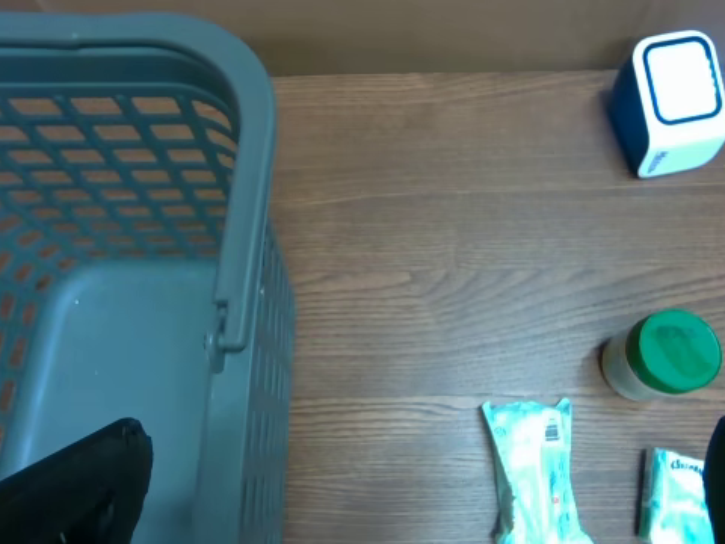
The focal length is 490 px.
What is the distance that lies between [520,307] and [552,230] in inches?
3.65

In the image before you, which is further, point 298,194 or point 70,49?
point 298,194

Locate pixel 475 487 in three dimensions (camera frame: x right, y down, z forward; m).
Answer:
(0.099, 0.189, 0.421)

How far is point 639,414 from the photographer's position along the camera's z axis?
0.426 metres

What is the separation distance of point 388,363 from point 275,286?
15.2 cm

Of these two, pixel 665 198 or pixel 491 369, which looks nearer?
pixel 491 369

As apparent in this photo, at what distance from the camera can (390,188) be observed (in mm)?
531

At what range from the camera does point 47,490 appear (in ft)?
0.239

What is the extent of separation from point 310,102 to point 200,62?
0.338 metres

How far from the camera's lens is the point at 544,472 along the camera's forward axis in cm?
39.5

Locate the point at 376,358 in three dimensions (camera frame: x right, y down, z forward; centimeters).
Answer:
(1.5, 8.3, 46.8)

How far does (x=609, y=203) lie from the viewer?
50.1cm

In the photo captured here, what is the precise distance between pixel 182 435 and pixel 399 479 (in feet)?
0.649

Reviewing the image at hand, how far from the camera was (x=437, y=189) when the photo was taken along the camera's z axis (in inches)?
20.67

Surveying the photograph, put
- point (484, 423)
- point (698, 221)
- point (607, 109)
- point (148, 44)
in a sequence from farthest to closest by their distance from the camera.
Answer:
point (607, 109) > point (698, 221) > point (484, 423) > point (148, 44)

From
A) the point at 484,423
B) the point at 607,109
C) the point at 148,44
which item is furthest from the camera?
the point at 607,109

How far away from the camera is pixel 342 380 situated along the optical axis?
1.524ft

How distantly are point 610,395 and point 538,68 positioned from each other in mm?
383

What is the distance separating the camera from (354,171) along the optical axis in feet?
1.780

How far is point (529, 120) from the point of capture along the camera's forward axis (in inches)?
21.47

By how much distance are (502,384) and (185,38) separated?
1.205ft

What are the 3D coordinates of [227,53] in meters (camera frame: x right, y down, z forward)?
(-0.066, -0.108, 0.250)

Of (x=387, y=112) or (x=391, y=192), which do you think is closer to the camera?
(x=391, y=192)
